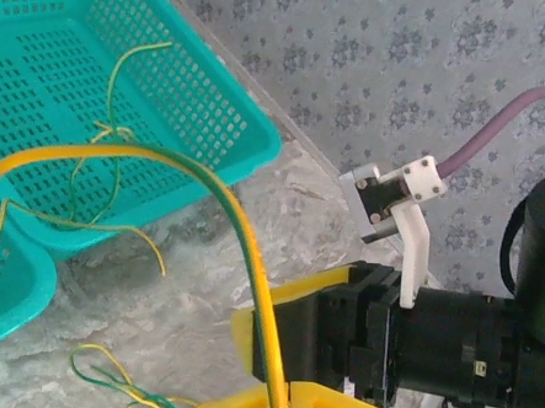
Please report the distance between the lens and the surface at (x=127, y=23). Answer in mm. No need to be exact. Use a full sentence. The estimated depth of the surface at (x=127, y=23) from the camera is 563 mm.
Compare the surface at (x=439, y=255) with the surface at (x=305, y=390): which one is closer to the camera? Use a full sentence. Between the surface at (x=439, y=255) and the surface at (x=305, y=390), the lens is nearest to the surface at (x=305, y=390).
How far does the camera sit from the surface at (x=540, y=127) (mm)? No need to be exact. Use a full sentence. The depth of the surface at (x=540, y=127) is 536 mm.
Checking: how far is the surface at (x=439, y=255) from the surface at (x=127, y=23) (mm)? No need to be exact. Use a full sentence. Going straight from the surface at (x=439, y=255) to the surface at (x=127, y=23) covers 507 mm.
